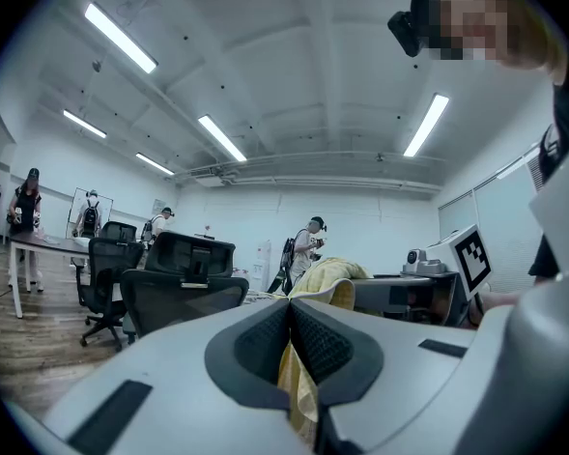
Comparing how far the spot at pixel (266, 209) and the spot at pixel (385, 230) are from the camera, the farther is the spot at pixel (266, 209).
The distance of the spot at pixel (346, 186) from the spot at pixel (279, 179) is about 5 ft.
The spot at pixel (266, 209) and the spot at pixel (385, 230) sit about 10 ft from each other.
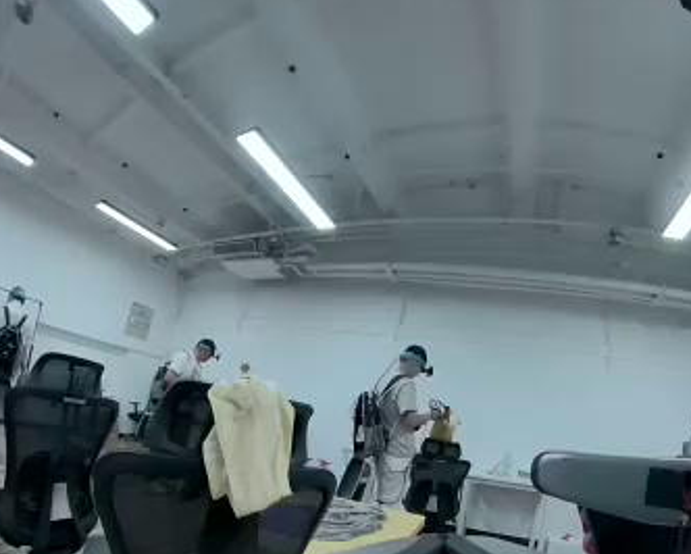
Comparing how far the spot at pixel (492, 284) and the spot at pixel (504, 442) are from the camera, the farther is the spot at pixel (492, 284).
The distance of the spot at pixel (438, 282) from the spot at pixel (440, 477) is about 7 ft.
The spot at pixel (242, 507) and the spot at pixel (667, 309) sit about 14 ft from each other.
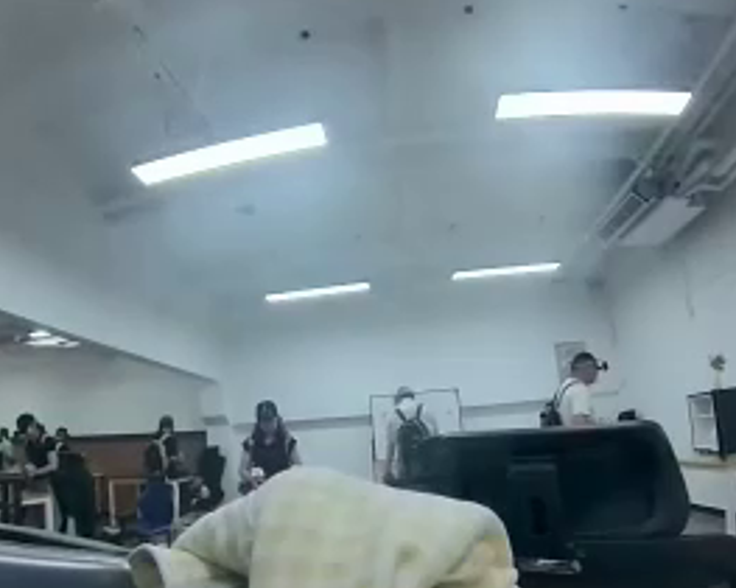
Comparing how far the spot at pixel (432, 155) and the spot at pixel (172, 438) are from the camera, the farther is the spot at pixel (172, 438).
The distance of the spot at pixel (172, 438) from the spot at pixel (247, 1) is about 17 ft.
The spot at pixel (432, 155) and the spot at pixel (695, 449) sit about 11 ft from each other.
